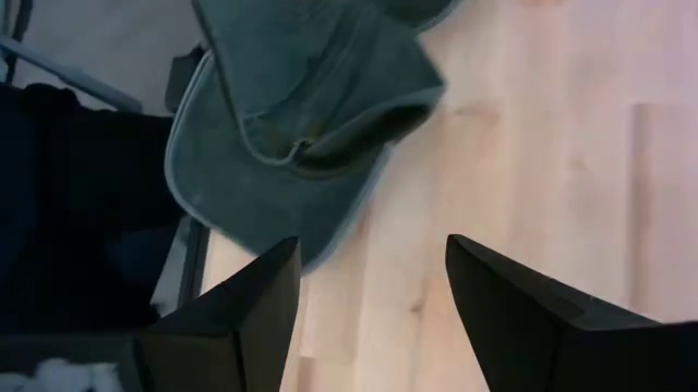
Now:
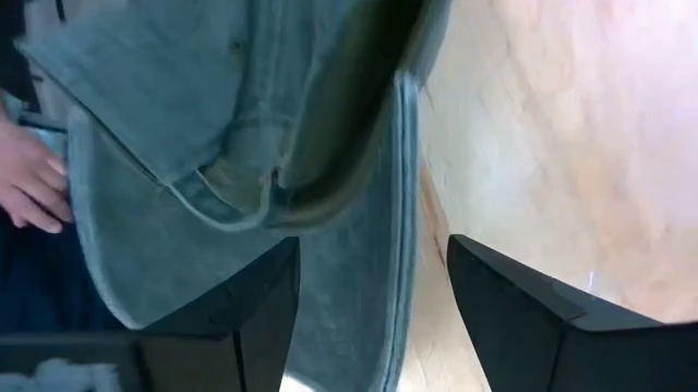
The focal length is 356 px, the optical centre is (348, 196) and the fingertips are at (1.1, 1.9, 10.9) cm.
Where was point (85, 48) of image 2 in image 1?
[232, 21]
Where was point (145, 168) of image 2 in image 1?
[230, 103]
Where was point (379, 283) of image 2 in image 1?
[334, 223]
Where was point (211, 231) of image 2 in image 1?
[248, 154]
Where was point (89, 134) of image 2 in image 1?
[209, 69]
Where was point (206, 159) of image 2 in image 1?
[261, 114]
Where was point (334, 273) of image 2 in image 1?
[309, 207]
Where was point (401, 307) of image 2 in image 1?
[343, 232]
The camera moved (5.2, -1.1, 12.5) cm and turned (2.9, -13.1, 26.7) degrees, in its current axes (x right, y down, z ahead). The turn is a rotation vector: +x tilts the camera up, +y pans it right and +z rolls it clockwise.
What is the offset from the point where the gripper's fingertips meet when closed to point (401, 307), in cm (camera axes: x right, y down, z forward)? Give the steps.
In image 1: (343, 232)
Lens distortion: small
With the camera's turn undone = (343, 232) rotated by (-2.9, 13.1, -26.7) degrees = (445, 230)
Parallax in y = 230 − 307 = -77 px
Pixels from centre = 230 − 196 = 34 px
Depth = (focal length × move down − pixels from centre × move ahead) / parallax = (356 × (-1.1) − 34 × 12.5) / (-77) = (-391.6 − 425) / (-77) = -816.6 / (-77) = 10.6 cm
Right of the camera = (x − centre x) × depth / focal length = (401 − 348) × 10.6 / 356 = 1.6 cm
Down from the camera = (y − centre y) × depth / focal length = (307 − 196) × 10.6 / 356 = 3.3 cm
From the fingertips = (right, down, depth) − fingertips = (1.6, 3.3, 10.6) − (1.1, 1.9, 10.9) = (0.5, 1.4, -0.3) cm
Between the fingers? maybe
